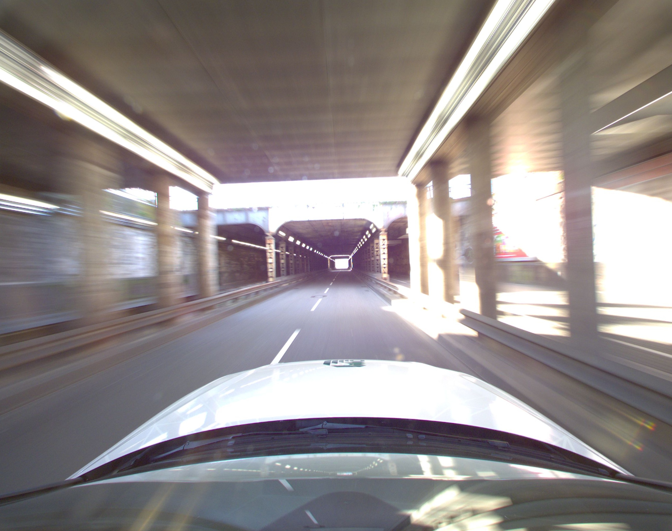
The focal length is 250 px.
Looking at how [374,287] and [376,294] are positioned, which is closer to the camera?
[376,294]

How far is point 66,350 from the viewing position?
3.93 m

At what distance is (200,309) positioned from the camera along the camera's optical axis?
25.1ft

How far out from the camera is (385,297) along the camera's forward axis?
1133 centimetres

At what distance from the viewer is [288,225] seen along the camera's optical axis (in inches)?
744

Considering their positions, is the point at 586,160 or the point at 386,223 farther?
the point at 386,223

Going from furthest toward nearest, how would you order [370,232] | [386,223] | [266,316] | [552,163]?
[370,232]
[386,223]
[266,316]
[552,163]

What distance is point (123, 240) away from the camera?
12669 millimetres

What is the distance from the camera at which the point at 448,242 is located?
22.0 ft

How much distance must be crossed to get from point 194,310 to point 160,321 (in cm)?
138

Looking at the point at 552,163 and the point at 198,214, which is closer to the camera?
the point at 552,163

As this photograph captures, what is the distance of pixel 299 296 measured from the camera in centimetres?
1402

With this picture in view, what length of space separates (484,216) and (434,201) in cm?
228

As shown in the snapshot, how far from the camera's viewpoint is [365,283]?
72.7ft

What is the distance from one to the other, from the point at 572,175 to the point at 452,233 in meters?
4.01

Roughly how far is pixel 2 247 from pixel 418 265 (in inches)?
539

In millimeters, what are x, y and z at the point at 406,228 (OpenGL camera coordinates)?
(5877, 3185, -22574)

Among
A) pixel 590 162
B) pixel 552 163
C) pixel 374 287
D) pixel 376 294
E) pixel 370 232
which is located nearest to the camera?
pixel 590 162

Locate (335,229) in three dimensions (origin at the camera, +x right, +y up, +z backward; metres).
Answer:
(-0.47, 3.03, -22.36)

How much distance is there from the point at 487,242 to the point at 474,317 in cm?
146

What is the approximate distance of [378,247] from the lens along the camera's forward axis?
20697 millimetres

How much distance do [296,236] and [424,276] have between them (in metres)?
17.8

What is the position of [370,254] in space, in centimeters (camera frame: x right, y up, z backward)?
(289, 87, -2416)
